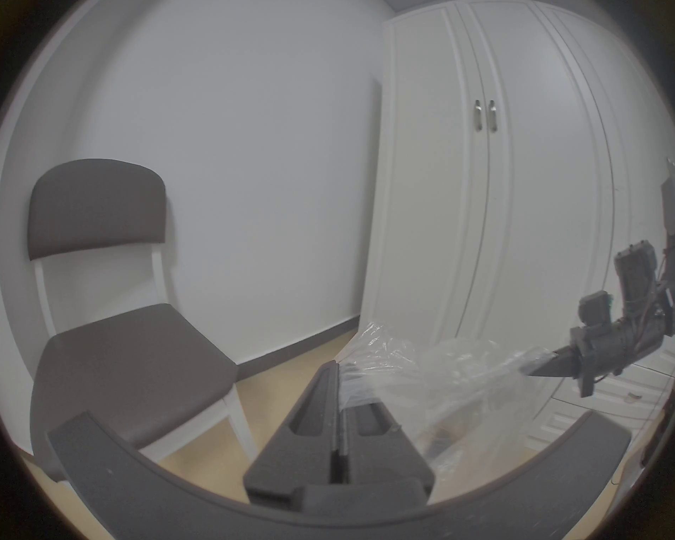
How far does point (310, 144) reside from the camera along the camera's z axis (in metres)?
0.650

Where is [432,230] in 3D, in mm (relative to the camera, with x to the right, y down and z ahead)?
(304, -126, 541)

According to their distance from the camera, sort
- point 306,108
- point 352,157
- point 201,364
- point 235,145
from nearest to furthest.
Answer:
point 201,364 < point 235,145 < point 306,108 < point 352,157

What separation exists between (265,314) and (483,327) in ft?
2.546

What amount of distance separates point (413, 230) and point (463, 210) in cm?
17.6

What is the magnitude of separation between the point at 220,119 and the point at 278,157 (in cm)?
23.8

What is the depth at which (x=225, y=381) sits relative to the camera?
0.208 m

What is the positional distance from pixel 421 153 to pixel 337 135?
0.414m

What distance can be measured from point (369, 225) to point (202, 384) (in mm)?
1015

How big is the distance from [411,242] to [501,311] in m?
0.361

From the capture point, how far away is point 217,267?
52.9 cm

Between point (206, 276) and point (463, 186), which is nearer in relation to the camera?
point (463, 186)

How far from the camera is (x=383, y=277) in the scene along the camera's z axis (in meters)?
0.696

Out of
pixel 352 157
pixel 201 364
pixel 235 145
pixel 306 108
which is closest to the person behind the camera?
pixel 201 364

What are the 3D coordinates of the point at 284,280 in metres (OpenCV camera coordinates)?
(-0.218, 0.042, 0.728)

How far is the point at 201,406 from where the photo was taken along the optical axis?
167 millimetres

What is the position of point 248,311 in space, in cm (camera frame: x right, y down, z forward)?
(-33.8, 15.5, 64.3)

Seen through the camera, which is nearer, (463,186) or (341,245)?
(463,186)

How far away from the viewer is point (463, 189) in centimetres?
44.9

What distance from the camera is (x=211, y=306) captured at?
53.8 cm

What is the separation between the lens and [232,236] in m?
0.542

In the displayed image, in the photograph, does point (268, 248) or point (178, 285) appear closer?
point (178, 285)

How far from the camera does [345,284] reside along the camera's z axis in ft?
3.321
